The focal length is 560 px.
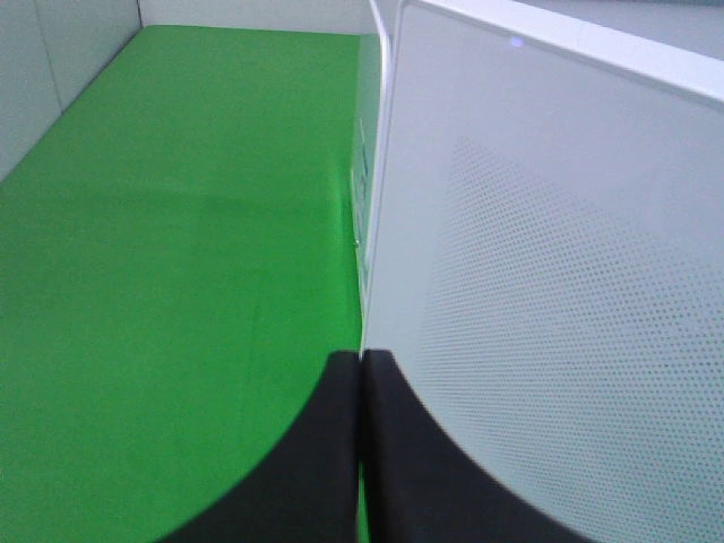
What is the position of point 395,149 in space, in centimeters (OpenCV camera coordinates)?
(1.6, -4.2, 24.4)

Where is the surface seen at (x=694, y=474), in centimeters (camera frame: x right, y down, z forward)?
(10.7, 7.3, 18.0)

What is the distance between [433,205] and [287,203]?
0.35m

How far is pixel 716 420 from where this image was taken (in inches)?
6.56

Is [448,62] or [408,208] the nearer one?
[448,62]

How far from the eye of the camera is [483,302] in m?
0.23

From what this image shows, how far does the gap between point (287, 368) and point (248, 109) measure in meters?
0.45

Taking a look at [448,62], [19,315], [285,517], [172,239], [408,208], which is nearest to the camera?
[285,517]

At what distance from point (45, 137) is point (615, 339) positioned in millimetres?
685

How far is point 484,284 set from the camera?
0.741 ft

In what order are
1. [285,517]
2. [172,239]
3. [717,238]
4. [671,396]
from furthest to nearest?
[172,239] → [671,396] → [717,238] → [285,517]

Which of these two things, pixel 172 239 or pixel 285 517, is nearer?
pixel 285 517

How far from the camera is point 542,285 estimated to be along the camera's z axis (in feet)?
0.66

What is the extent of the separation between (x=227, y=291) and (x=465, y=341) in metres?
0.27

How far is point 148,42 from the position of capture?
3.154 ft

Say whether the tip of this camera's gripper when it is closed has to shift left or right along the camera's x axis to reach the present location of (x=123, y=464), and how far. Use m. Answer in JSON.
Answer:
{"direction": "left", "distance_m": 0.142}

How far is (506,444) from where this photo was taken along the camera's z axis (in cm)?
25.2

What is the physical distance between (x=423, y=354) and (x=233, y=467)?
0.14 meters

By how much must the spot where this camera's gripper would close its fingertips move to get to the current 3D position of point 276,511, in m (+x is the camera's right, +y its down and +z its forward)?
(-0.009, -0.001, -0.056)

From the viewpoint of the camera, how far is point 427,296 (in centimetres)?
26.0

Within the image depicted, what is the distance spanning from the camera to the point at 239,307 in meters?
0.45

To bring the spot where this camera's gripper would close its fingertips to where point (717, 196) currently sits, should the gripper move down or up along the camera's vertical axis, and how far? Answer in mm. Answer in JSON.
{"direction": "up", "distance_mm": 45}

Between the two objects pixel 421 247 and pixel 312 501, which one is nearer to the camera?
pixel 312 501

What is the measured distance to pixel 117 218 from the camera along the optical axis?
0.55m

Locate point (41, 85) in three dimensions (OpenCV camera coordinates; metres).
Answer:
(-0.362, -0.183, 0.640)

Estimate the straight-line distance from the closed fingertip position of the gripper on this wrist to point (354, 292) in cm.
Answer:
34.0

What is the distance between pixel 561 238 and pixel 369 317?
144mm
